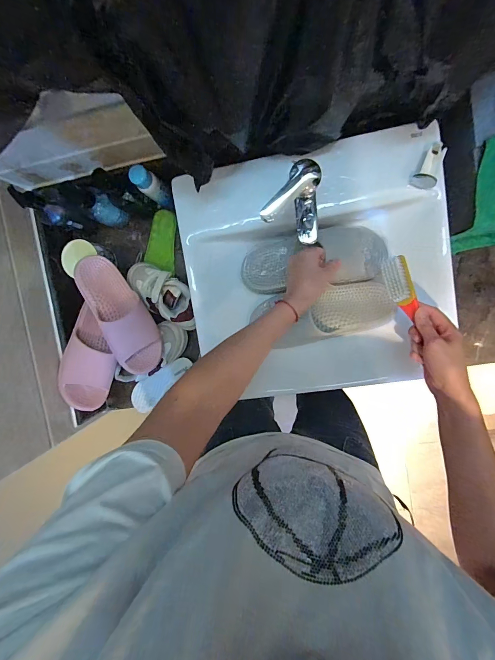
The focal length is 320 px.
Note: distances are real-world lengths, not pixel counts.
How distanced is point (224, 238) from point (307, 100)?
25.0cm

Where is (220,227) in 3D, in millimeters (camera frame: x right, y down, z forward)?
(-50, -186, 573)

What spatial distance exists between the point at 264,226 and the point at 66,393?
50.2 cm

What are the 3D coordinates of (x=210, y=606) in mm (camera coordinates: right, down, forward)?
(-22, 166, 190)

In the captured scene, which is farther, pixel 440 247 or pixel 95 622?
pixel 440 247

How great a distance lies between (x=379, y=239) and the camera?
56.2 centimetres

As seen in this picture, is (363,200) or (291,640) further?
(363,200)

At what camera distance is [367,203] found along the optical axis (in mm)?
541

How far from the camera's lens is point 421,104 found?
0.44m

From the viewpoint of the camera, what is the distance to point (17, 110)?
33.1 cm

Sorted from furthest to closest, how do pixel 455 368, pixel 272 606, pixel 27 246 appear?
pixel 27 246, pixel 455 368, pixel 272 606

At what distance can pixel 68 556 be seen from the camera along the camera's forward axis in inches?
8.00

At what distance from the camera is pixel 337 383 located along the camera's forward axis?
0.58 meters

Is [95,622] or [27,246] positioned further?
[27,246]

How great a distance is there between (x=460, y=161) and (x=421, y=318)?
11.25 inches

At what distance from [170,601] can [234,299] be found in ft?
1.54

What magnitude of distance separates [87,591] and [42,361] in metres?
0.53

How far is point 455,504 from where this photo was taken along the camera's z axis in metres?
0.39

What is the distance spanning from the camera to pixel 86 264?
0.60 meters

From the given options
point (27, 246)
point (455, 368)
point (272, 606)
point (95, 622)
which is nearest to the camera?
point (95, 622)

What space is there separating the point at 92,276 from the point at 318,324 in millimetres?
441

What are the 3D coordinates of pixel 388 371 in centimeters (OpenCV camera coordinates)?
(24.0, 7.1, 53.6)

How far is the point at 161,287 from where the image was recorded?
0.63 m
